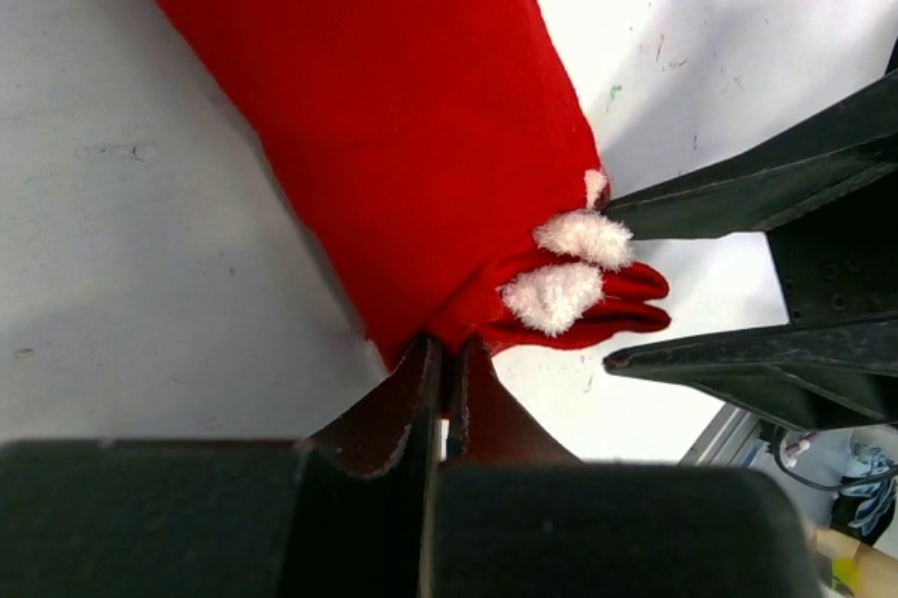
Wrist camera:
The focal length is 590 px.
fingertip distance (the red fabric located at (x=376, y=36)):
3 in.
